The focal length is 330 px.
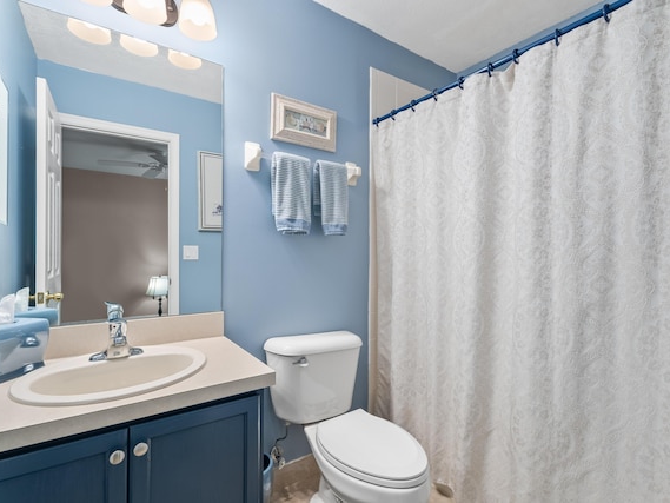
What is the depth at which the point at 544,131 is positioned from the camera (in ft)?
3.73

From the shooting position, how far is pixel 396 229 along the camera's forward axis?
1.77 m

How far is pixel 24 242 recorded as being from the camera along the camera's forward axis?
3.55ft

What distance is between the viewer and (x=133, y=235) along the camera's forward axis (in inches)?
49.5

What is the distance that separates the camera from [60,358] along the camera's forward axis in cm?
111

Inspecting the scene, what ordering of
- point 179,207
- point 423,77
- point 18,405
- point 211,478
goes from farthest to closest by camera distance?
point 423,77, point 179,207, point 211,478, point 18,405

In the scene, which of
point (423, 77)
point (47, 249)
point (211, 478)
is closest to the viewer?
point (211, 478)

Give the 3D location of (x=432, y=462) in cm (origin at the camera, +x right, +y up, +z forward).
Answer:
(47, -101, 155)

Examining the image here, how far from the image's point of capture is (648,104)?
0.91m

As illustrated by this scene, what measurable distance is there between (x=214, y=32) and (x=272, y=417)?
166cm

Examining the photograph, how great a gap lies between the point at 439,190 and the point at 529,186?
0.43 m

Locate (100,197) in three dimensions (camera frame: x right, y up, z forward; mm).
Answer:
(-841, 195, 1197)

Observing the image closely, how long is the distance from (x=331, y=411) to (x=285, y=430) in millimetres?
261

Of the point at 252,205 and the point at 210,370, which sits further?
the point at 252,205

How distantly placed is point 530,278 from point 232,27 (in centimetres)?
159

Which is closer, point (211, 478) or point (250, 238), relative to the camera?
point (211, 478)

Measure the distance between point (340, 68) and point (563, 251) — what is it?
139 cm

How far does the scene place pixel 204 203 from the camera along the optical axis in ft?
4.51

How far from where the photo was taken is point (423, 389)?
1.63 metres

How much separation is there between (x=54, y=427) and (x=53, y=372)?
1.08 ft

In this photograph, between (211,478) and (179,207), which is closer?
(211,478)

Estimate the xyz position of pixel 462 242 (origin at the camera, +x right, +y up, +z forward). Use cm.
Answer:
(55, 4, 140)

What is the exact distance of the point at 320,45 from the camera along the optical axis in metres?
1.67
